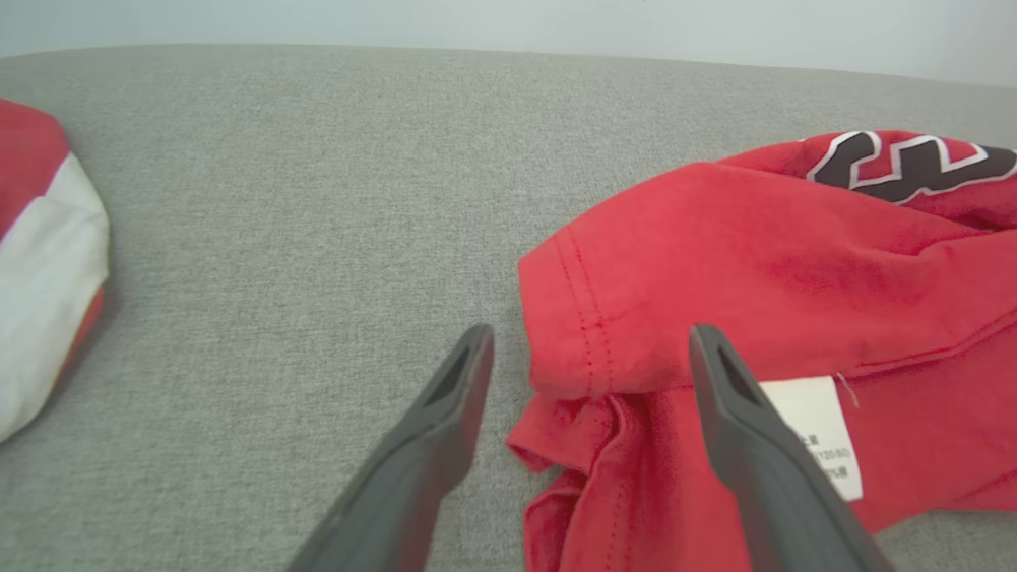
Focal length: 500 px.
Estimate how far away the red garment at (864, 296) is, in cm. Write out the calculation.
True size: about 12.7 cm
Edges: (835, 134), (905, 518)
Size in pixels = sqrt((905 - 835)^2 + (518 - 134)^2) = 390 px
Depth = focal length * true size / size in pixels = 500 * 12.7 / 390 = 16.3 cm
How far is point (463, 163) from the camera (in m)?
0.22
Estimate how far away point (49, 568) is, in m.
0.11
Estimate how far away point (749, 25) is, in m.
0.53
